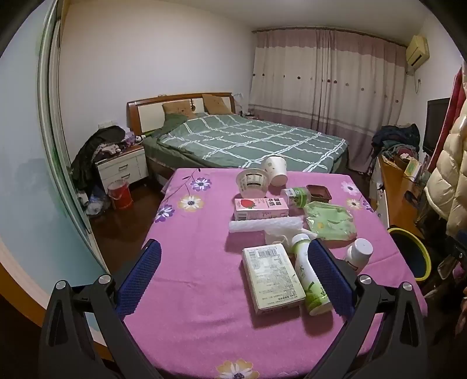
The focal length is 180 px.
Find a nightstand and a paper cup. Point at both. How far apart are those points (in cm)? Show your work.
Nightstand: pixel (128, 166), depth ≈ 172.8 cm
Paper cup: pixel (252, 180), depth ≈ 44.6 cm
Difference in the image plane ≈ 120.6 cm
Depth difference = 172.8 - 44.6 = 128.2 cm
Straight-line distance = √(difference in the image plane² + depth difference²) = √(120.6² + 128.2²) = 176.0 cm
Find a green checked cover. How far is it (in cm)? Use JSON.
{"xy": [226, 140], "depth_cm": 169.7}
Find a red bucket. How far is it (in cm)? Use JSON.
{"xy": [119, 194], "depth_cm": 152.6}
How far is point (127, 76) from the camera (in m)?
1.608
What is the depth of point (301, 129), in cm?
228.3
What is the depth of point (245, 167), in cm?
108.7
